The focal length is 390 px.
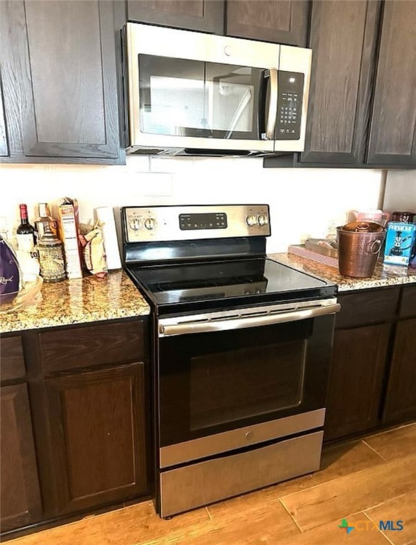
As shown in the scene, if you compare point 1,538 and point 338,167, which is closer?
point 1,538

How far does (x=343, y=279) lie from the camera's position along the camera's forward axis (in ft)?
5.59

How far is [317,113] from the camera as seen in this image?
175cm

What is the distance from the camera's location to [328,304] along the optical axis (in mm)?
1561

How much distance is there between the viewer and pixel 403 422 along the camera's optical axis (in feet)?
6.95

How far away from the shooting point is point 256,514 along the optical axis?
5.20 feet

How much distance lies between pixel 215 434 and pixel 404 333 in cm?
102

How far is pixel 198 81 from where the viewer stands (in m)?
1.46

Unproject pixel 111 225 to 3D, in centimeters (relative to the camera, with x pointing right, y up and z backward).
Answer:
(-41, 20, -169)

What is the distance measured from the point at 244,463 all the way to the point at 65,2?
1.81 metres

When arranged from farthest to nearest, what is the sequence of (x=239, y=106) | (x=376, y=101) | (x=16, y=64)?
(x=376, y=101)
(x=239, y=106)
(x=16, y=64)

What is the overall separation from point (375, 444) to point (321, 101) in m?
1.67

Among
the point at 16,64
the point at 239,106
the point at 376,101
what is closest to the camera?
the point at 16,64

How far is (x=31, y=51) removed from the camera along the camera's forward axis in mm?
1303

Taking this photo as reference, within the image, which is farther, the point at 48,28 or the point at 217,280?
the point at 217,280

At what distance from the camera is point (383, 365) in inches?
74.0

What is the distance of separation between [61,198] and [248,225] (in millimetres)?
863

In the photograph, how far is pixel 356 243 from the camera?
5.50 ft

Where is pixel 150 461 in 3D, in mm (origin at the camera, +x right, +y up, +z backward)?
(-226, -740, -1543)

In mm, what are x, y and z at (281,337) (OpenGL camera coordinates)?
(283, -251, -1521)

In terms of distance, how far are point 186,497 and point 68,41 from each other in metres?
1.72

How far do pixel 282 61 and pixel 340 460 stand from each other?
5.89 ft

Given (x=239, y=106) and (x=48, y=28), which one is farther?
(x=239, y=106)
